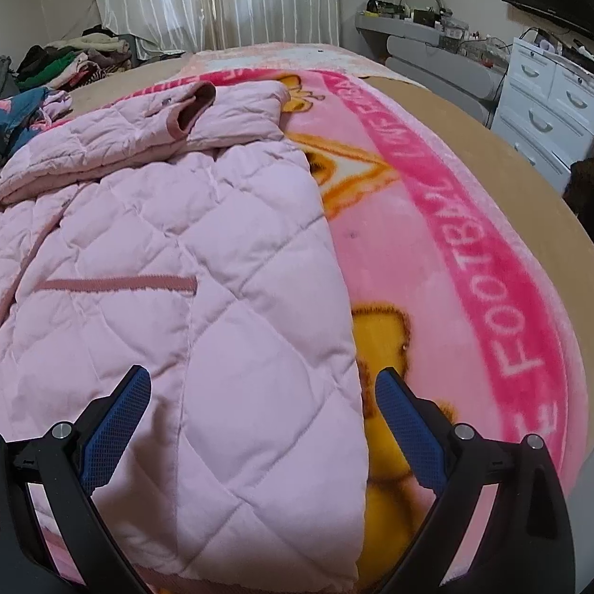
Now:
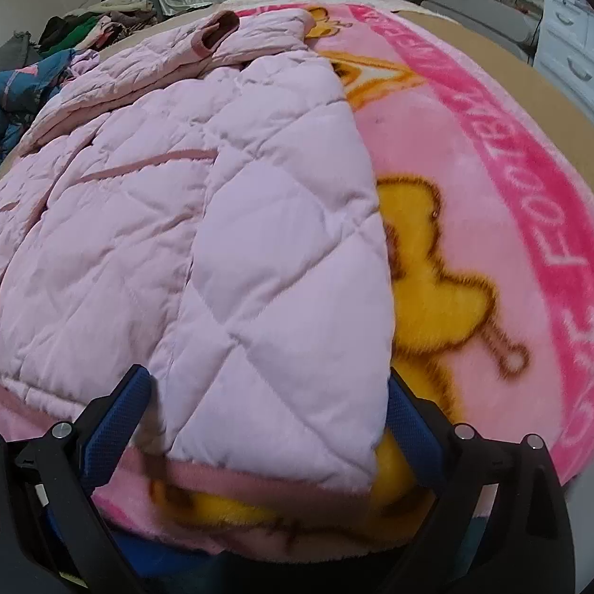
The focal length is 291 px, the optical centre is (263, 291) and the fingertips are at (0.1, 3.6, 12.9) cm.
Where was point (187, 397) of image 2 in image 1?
[199, 539]
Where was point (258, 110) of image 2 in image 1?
[239, 236]
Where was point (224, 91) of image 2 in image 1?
[201, 194]
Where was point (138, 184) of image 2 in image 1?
[117, 316]
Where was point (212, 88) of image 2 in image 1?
[186, 183]
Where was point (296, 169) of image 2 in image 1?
[280, 322]
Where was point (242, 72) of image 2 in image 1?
[216, 163]
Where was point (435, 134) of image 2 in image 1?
[407, 250]
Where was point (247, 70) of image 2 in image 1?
[222, 161]
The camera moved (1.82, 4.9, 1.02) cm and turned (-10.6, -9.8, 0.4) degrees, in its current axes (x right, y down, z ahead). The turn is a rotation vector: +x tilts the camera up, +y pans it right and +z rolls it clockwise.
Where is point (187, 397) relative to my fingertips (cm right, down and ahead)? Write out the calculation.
Match in image 1: (199, 539)
Lens distortion: too large to triangulate
Estimated depth ~ 9.6 cm
Right of the camera ~ -2.7 cm
Down from the camera ~ 3.8 cm
From the fingertips = (right, down, depth) - fingertips = (-2.7, 3.8, 9.6) - (0.1, 3.6, 12.9) = (-2.8, 0.2, -3.3) cm
Is that point where the fingertips would close? maybe
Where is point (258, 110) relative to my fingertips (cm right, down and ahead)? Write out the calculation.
Match in image 1: (239, 236)
Lens distortion: too large to triangulate
Estimated depth ~ 17.1 cm
Right of the camera ~ -0.3 cm
Down from the camera ~ -12.3 cm
From the fingertips = (right, down, depth) - fingertips = (-0.3, -12.3, 17.1) - (0.1, 3.6, 12.9) = (-0.4, -15.9, 4.2) cm
Is that point where the fingertips would close? no
